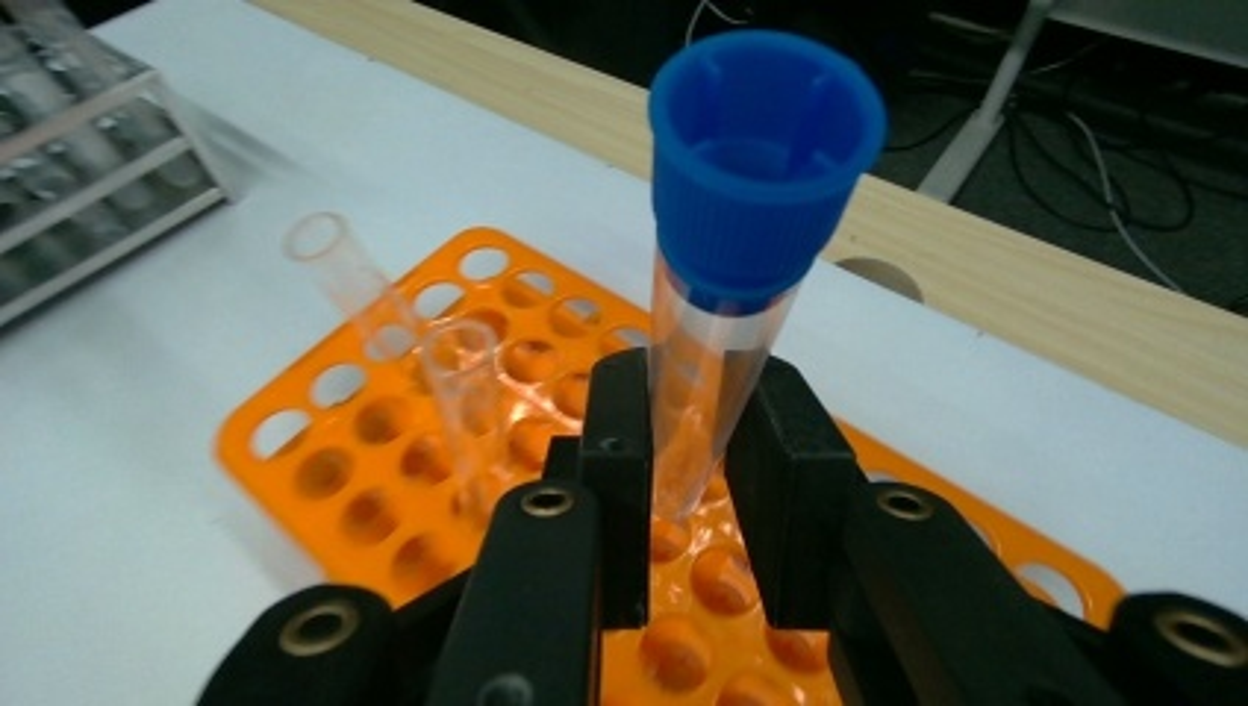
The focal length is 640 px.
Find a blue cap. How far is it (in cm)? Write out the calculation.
Position in the image: (763, 104)
Edge pixels: (675, 275), (808, 43)
Apparent span = sqrt((808 - 675)^2 + (275 - 43)^2) = 267 px
Real span: about 2.0 cm
Distance = focal length * real span / apparent span = 640 * 2.0 / 267 = 4.8 cm
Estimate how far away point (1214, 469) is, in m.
0.230
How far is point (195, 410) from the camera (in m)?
0.262
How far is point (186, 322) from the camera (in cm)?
29.0
